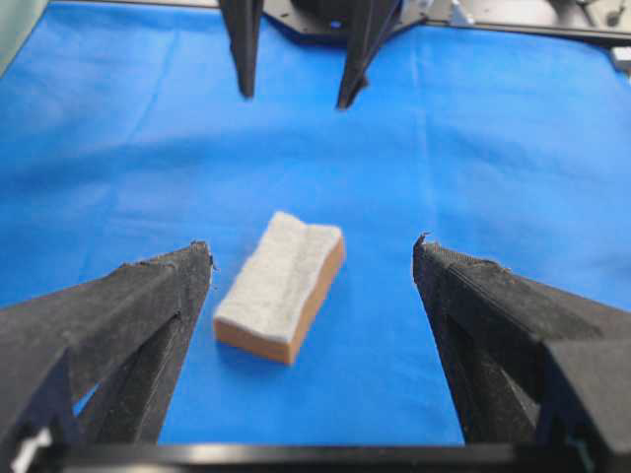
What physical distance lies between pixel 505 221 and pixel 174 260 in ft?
1.362

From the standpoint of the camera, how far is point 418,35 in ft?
2.395

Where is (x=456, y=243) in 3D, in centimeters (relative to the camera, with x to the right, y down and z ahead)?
(11.9, 0.9, 49.1)

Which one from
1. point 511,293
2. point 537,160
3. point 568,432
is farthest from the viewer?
point 537,160

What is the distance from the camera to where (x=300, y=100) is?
62.5 centimetres

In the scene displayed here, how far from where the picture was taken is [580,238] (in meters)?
0.498

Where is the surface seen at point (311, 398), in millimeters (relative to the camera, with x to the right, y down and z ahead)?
(4, 104, 391)

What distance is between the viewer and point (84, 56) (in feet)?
2.206

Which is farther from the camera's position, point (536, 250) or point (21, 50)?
point (21, 50)

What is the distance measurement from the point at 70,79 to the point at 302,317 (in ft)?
1.295

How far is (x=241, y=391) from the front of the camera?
39.4 centimetres

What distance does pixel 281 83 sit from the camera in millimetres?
646

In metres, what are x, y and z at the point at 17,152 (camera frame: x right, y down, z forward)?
(-0.253, -0.071, 0.551)

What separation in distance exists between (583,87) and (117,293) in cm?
66.0

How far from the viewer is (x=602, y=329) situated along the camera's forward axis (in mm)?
96

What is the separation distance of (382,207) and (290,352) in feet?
0.557

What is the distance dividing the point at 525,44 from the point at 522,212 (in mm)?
298

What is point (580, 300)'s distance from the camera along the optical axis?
0.363ft

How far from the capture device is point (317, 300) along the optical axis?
17.06 inches

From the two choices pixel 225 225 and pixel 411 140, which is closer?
pixel 225 225

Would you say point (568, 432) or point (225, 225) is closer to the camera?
point (568, 432)

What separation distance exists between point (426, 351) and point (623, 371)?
1.109 ft

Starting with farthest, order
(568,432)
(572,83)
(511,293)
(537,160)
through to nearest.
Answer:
(572,83), (537,160), (511,293), (568,432)
